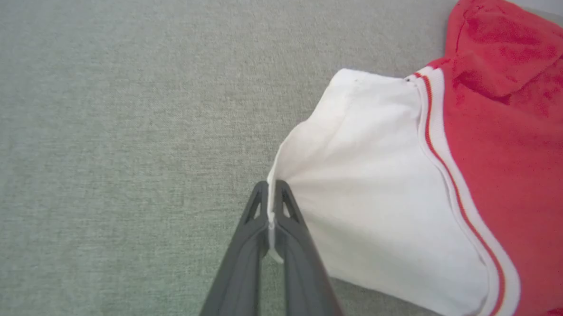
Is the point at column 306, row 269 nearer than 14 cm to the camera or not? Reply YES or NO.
YES
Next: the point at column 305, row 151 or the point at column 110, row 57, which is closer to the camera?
the point at column 305, row 151
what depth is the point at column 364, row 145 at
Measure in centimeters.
13.8 cm
